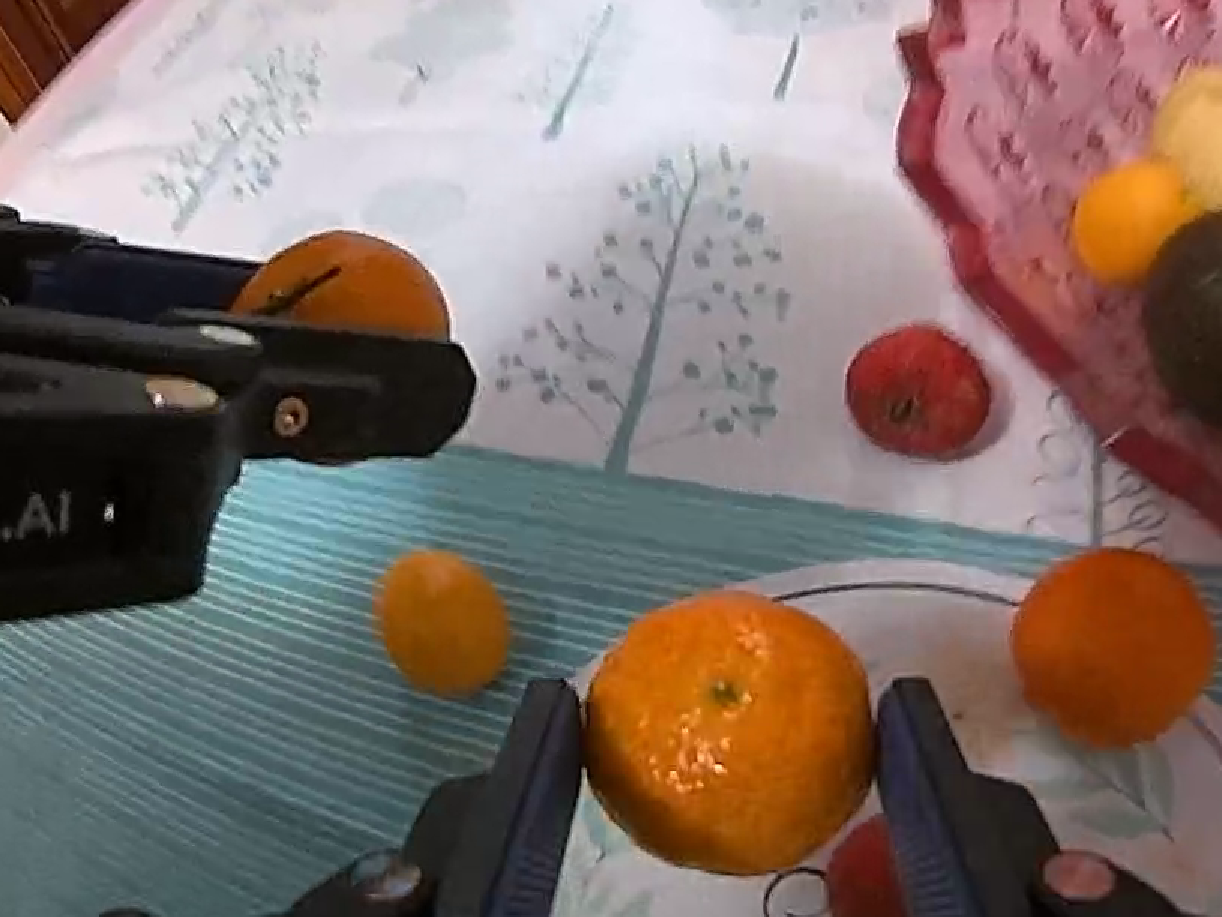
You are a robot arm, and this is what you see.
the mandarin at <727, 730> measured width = 0.036 m
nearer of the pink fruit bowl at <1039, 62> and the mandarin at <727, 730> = The mandarin
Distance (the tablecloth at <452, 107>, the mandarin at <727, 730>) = 0.316 m
